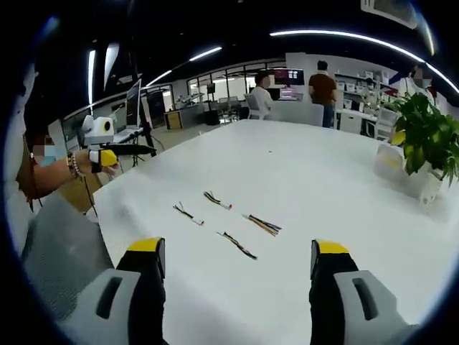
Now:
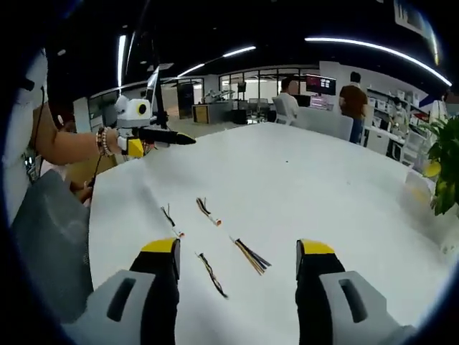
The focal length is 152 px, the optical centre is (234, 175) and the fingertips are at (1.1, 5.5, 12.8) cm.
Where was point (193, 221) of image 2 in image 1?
[207, 210]
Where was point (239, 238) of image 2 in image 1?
[251, 214]
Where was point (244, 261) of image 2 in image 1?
[259, 230]
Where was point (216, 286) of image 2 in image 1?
[245, 252]
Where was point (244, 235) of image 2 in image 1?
[254, 211]
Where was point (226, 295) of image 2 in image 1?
[255, 256]
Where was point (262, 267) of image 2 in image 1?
[276, 231]
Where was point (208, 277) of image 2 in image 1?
[235, 248]
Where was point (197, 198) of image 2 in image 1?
[204, 192]
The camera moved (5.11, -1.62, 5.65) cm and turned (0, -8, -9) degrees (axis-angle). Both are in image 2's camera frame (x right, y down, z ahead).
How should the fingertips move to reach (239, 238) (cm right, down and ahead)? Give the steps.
Same point in image 1: (251, 214)
Lens distortion: small
Without the rotation = (251, 214) rotated by (0, 8, 9) degrees = (266, 219)
Disparity in x = 266 - 239 = 27 px
Pixels from centre = 266 - 234 = 32 px
Depth = (focal length * move right - pixels from centre * move ahead) / disparity = (152 * 5.11 - 32 * 5.65) / 27 = (776.72 - 180.8) / 27 = 595.92 / 27 = 22.1 cm
Right of the camera: about 0.8 cm
Down from the camera: about 9.7 cm
Offset = (right, down, depth) - fingertips = (0.8, 9.7, 22.1) - (1.1, 5.5, 12.8) = (-0.3, 4.2, 9.3) cm
Would the fingertips close on that exact spot? no
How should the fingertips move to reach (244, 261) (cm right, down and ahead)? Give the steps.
Same point in image 1: (259, 230)
Lens distortion: significant, but it mostly cancels in the depth
Without the rotation = (259, 230) rotated by (0, 8, 9) degrees = (272, 237)
Disparity in x = 272 - 244 = 28 px
Pixels from centre = 272 - 234 = 38 px
Depth = (focal length * move right - pixels from centre * move ahead) / disparity = (152 * 5.11 - 38 * 5.65) / 28 = (776.72 - 214.7) / 28 = 562.02 / 28 = 20.1 cm
Right of the camera: about 1.5 cm
Down from the camera: about 12.8 cm
Offset = (right, down, depth) - fingertips = (1.5, 12.8, 20.1) - (1.1, 5.5, 12.8) = (0.4, 7.3, 7.3) cm
Would the fingertips close on that exact spot? no
